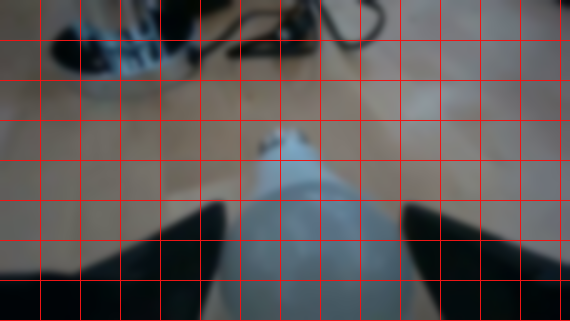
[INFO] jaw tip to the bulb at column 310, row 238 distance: 29mm
